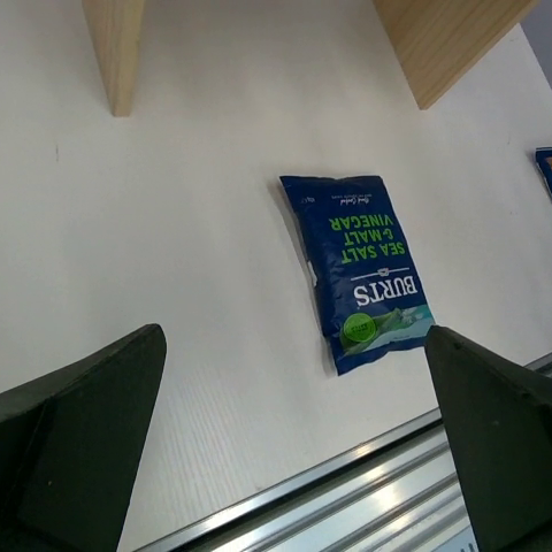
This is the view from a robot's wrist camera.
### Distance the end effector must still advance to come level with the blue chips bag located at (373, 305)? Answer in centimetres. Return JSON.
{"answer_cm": 17.5}

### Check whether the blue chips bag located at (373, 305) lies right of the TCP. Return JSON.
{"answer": true}

